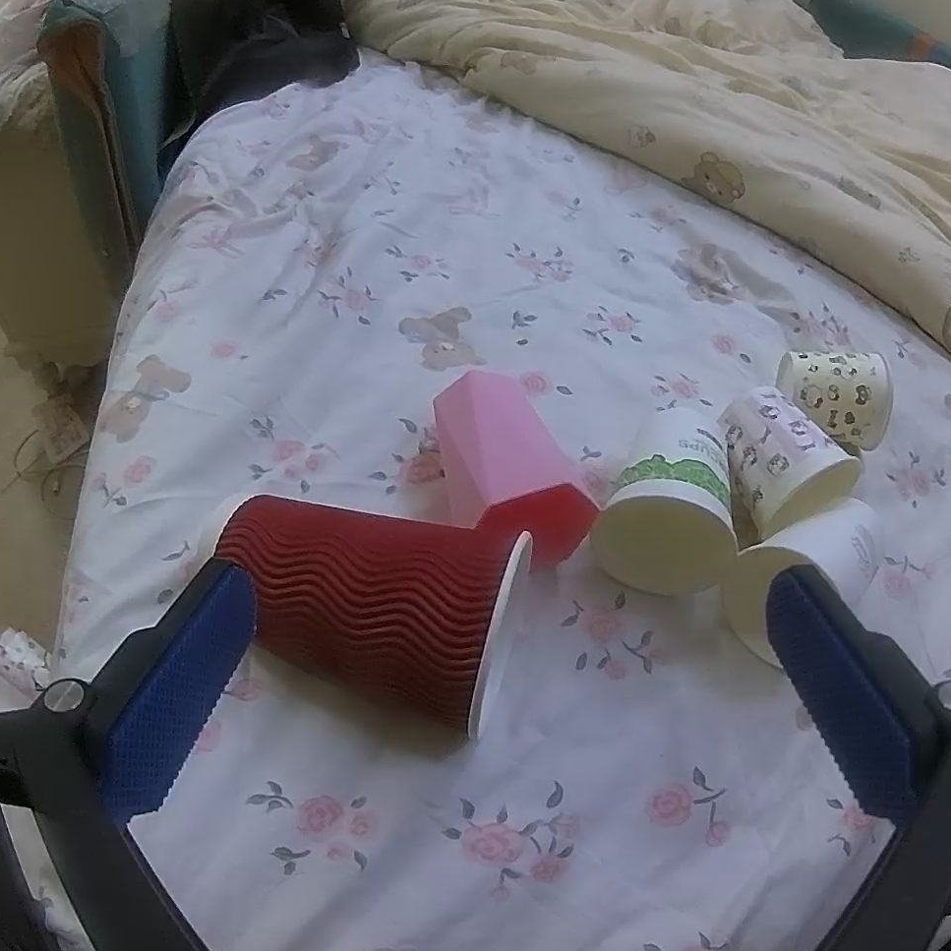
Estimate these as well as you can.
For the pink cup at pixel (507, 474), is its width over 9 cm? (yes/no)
no
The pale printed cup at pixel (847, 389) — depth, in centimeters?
35.2 cm
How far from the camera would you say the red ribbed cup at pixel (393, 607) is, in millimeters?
201 mm
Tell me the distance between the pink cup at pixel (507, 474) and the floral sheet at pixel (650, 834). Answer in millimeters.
176 mm
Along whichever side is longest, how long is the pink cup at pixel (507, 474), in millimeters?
107 mm
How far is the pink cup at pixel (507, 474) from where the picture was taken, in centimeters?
26.5 cm
